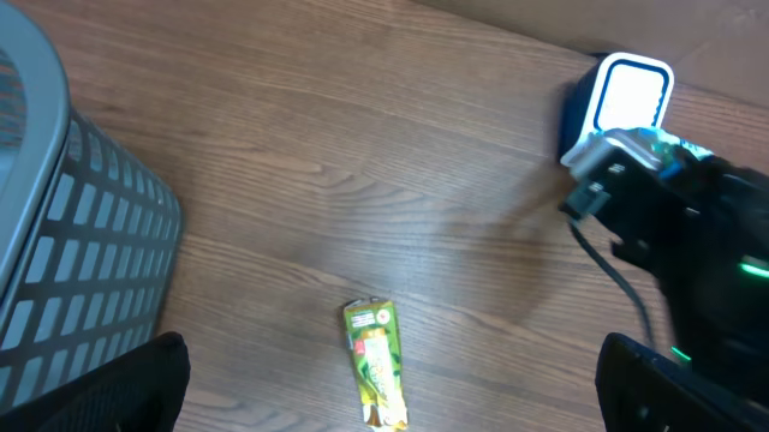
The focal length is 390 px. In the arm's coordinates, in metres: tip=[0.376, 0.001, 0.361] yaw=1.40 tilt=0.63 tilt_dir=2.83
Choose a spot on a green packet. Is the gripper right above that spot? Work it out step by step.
Green packet: pixel (369, 312)
Spot straight below the gripper: (351, 298)
Gap right in the picture: about 0.019 m
Gap up in the picture: about -0.013 m
Picture right, in the arm's axes = (cos(yaw), sin(yaw)) = (cos(1.40), sin(1.40)) = (0.170, 0.985)
Picture up, in the arm's axes = (-sin(yaw), cos(yaw)) = (-0.985, 0.170)
Move = gap right * picture right + gap up * picture up = 0.019 * (0.170, 0.985) + (-0.013) * (-0.985, 0.170) = (0.016, 0.017) m
New position = tip + move = (0.376, 0.001) + (0.016, 0.017) = (0.392, 0.018) m
Distance to move = sqrt(0.016^2 + 0.017^2) = 0.023 m
Lined up (within 0.02 m)? 0.023 >= 0.02, so no
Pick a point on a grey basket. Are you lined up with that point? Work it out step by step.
Grey basket: pixel (89, 209)
Spot straight below the gripper: (351, 298)
Gap right in the picture: about -0.174 m
Gap up in the picture: about 0.061 m
Picture right, in the arm's axes = (cos(yaw), sin(yaw)) = (cos(1.40), sin(1.40)) = (0.170, 0.985)
Picture up, in the arm's axes = (-sin(yaw), cos(yaw)) = (-0.985, 0.170)
Move = gap right * picture right + gap up * picture up = -0.174 * (0.170, 0.985) + 0.061 * (-0.985, 0.170) = (-0.090, -0.161) m
New position = tip + move = (0.376, 0.001) + (-0.090, -0.161) = (0.286, -0.160) m
Distance to move = sqrt((-0.090)^2 + (-0.161)^2) = 0.184 m
Lined up (within 0.02 m)? 0.184 >= 0.02, so no
